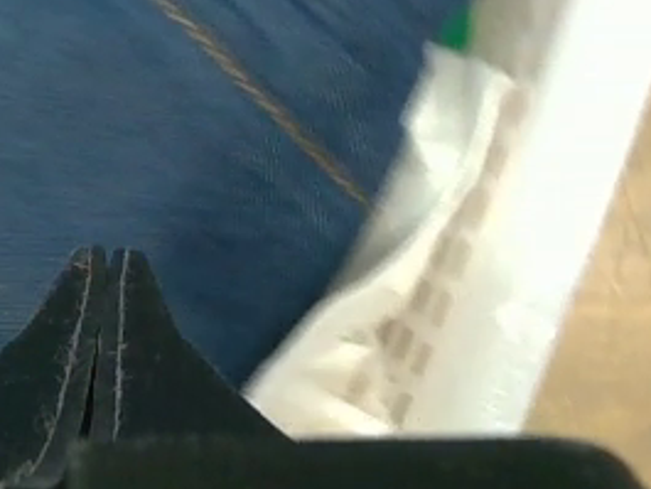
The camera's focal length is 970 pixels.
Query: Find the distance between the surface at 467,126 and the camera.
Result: 7.7in
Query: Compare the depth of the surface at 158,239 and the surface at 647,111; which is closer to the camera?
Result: The surface at 158,239
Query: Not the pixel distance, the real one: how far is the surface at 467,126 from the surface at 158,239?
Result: 2.6in
